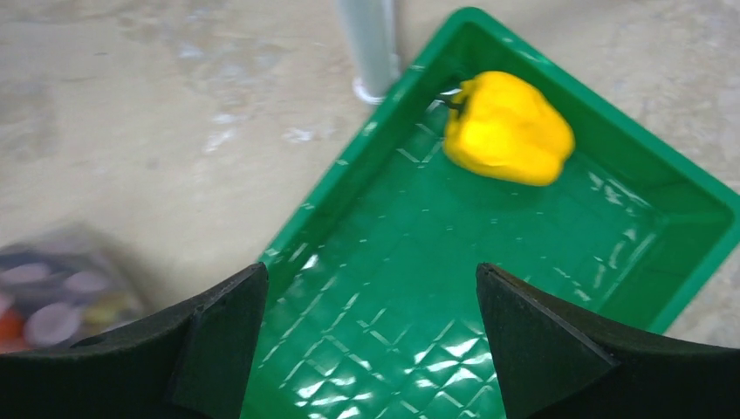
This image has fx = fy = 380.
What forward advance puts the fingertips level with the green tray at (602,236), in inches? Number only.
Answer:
4.6
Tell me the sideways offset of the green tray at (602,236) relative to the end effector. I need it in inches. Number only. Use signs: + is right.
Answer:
7.4
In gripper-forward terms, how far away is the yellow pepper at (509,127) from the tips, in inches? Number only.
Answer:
5.2
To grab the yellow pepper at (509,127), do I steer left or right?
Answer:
right
